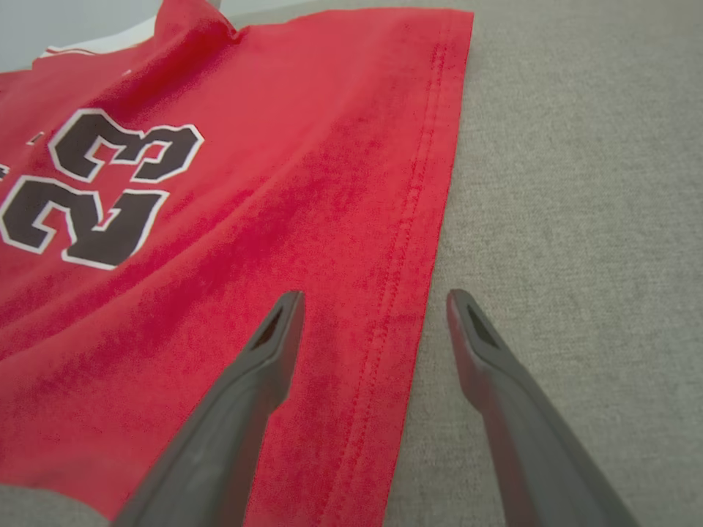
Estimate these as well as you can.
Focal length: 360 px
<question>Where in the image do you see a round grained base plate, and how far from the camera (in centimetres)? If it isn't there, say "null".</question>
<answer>null</answer>
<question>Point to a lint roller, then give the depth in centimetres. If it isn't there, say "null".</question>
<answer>null</answer>
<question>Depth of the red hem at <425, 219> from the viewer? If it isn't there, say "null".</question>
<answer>14.4 cm</answer>
